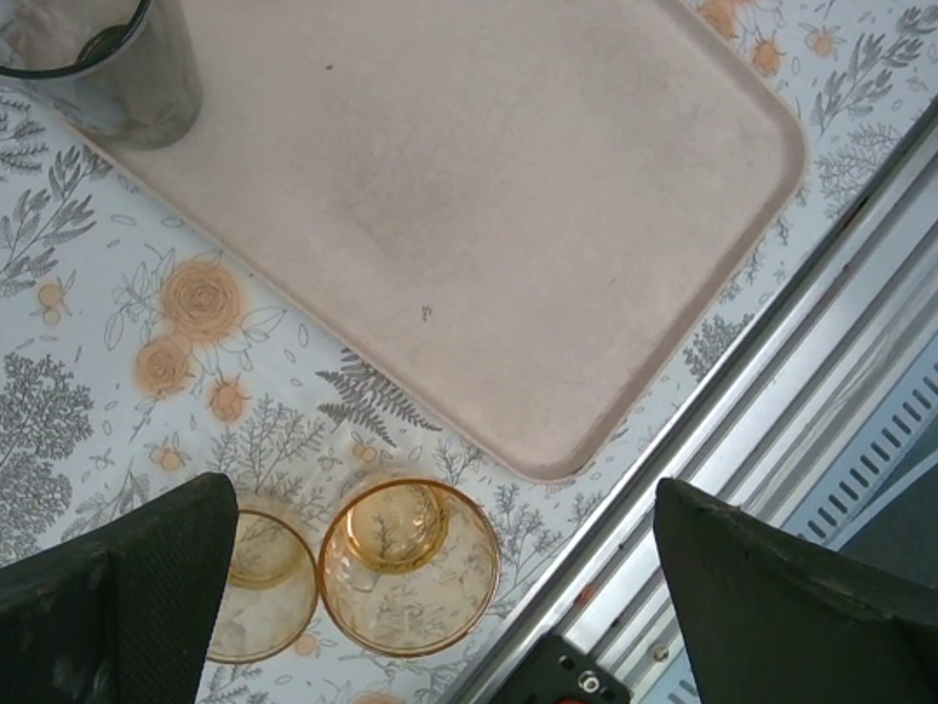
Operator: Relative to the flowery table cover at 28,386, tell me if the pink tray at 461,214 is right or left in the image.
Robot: right
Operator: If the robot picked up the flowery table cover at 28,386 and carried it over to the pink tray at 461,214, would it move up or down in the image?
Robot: up
